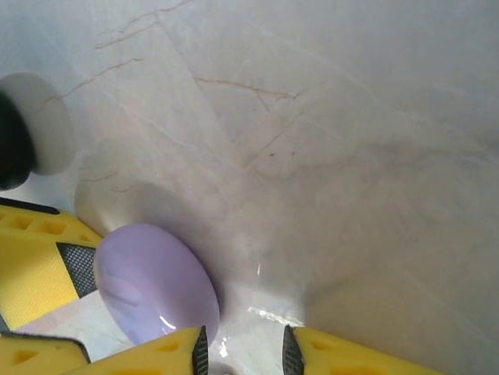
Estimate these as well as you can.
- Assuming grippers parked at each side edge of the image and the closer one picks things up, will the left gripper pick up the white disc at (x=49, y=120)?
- yes
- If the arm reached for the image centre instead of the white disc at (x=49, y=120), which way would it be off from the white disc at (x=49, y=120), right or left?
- right
